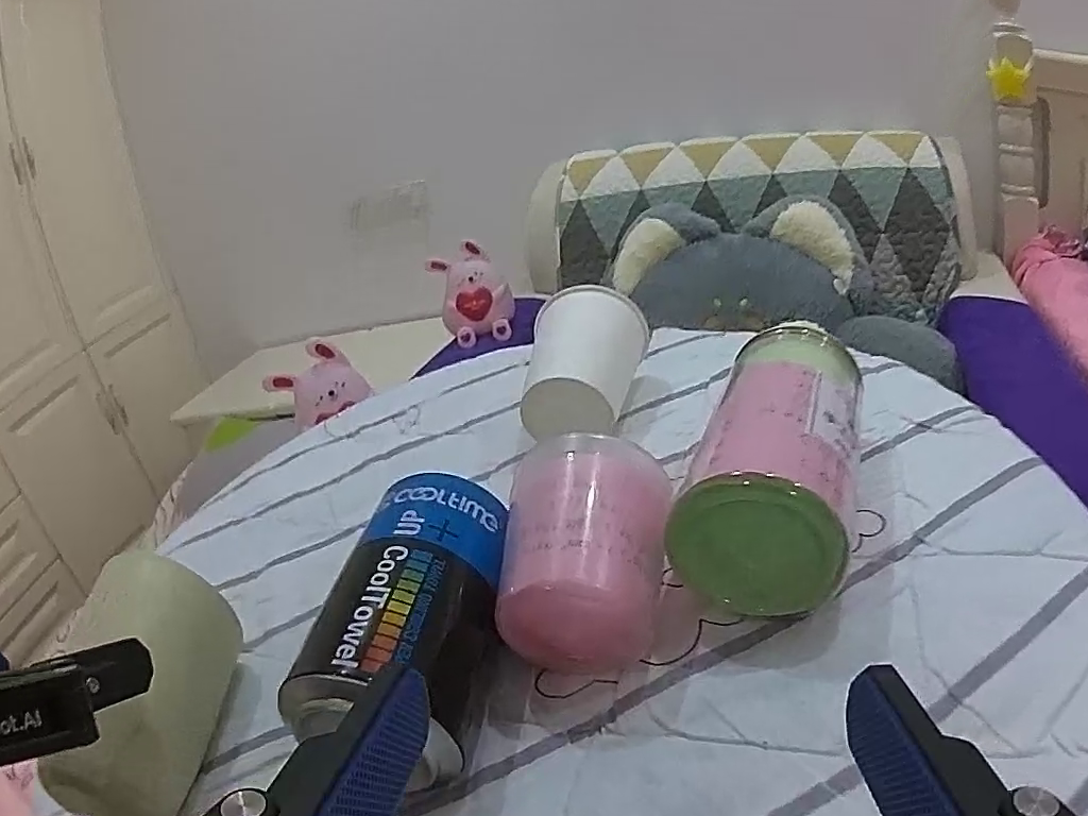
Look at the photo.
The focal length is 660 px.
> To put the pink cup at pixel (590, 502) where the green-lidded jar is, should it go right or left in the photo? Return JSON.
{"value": "right"}
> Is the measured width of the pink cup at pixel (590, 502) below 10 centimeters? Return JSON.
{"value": true}
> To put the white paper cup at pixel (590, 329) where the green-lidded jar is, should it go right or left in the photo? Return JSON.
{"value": "right"}
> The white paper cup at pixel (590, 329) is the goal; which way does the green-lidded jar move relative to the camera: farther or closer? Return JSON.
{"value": "farther"}
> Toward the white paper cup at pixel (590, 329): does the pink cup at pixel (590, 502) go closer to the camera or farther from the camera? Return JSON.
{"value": "farther"}
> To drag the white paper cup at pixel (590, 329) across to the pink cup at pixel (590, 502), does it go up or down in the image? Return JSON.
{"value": "down"}
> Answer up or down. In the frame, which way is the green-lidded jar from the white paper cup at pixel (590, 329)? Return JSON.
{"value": "down"}
